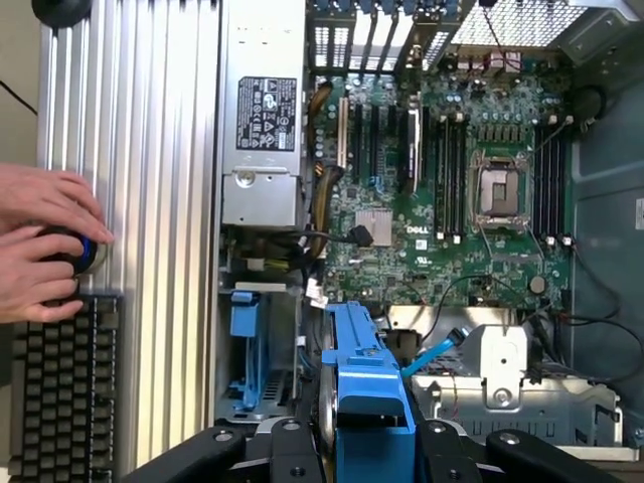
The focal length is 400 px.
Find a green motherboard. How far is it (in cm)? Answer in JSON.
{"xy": [455, 160], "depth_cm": 48.5}
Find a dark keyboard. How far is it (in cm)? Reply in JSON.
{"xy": [63, 377], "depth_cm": 46.9}
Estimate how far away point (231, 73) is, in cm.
34.2
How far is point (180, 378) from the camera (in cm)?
50.6
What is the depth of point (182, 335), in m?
0.51
